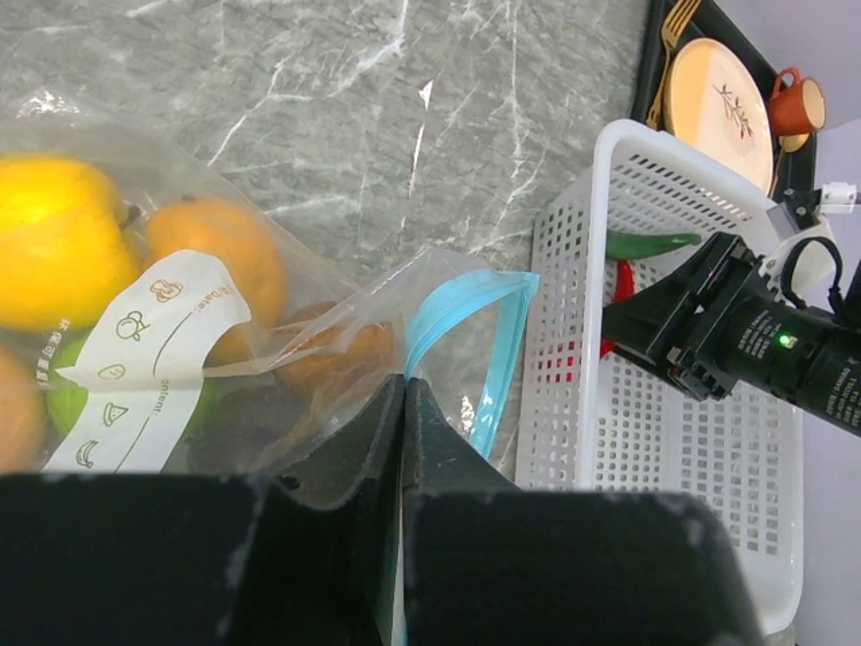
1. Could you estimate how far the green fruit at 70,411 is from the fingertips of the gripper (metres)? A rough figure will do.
Measured from the fingertips, the green fruit at 70,411 is 0.18 m away.
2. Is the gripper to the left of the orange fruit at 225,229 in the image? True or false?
false
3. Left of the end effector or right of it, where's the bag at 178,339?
For alignment with the bag at 178,339, the direction of travel is left.
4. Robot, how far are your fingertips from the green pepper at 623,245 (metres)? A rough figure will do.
Right now, the green pepper at 623,245 is 0.37 m from the gripper tips.
